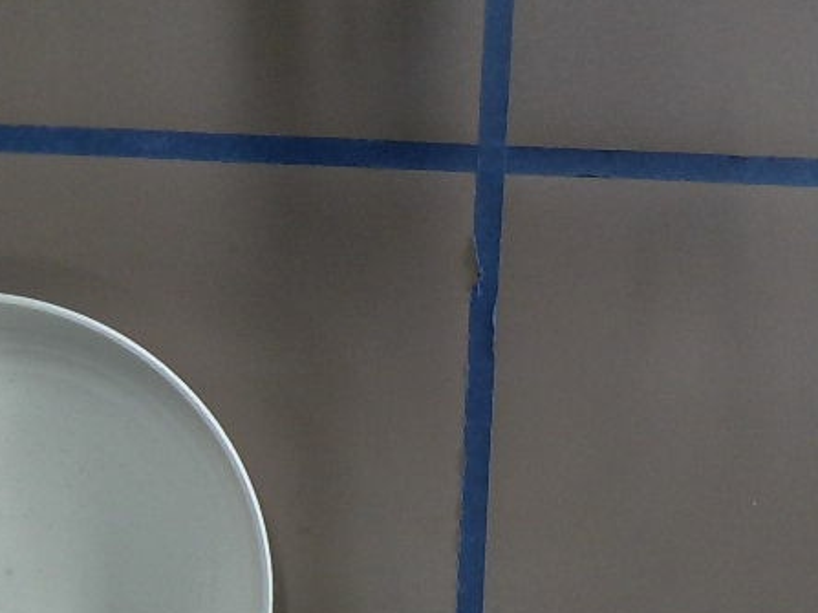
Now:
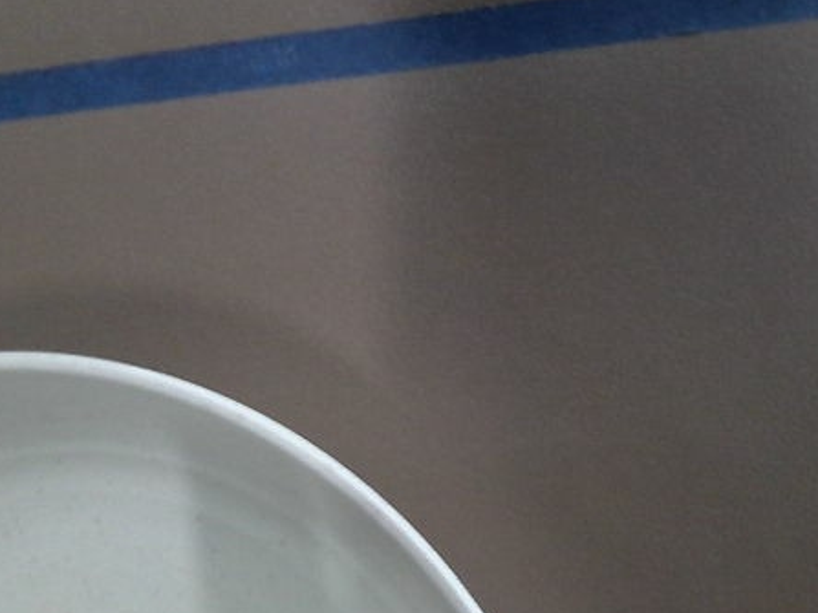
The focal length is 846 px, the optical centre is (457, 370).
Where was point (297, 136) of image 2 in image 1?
[164, 187]
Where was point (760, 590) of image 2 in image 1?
[383, 453]
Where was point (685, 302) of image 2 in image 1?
[361, 305]
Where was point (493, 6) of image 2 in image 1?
[279, 135]
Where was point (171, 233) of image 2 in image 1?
[85, 230]
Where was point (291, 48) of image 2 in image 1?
[165, 138]
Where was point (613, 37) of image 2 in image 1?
[340, 163]
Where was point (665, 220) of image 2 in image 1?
[356, 262]
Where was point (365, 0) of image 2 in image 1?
[209, 120]
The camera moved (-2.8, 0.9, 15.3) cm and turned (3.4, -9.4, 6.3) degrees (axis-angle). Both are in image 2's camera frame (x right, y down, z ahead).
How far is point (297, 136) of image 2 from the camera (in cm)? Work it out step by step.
Match in image 1: (164, 187)
Lens distortion: small
Corrected for the turn = (164, 187) rotated by (-3.4, 9.4, -6.3) degrees = (300, 270)
Parallax in y = 270 - 136 = 134 px
Pixels from centre = 270 - 370 = -100 px
Depth = (focal length · move down - pixels from centre · move ahead) / parallax = (846 · 0.9 - (-100) · 15.3) / 134 = (761.4 - (-1530)) / 134 = 2291.4 / 134 = 17.1 cm
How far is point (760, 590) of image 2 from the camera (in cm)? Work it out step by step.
Match in image 1: (383, 453)
Lens distortion: small
Corrected for the turn = (383, 453) rotated by (-3.4, 9.4, -6.3) degrees = (534, 504)
Parallax in x = 534 - 760 = -226 px
Pixels from centre = 534 - 457 = 77 px
Depth = (focal length · move right - pixels from centre · move ahead) / parallax = (846 · (-2.8) - 77 · 15.3) / (-226) = (-2368.8 - 1178.1) / (-226) = -3546.9 / (-226) = 15.7 cm
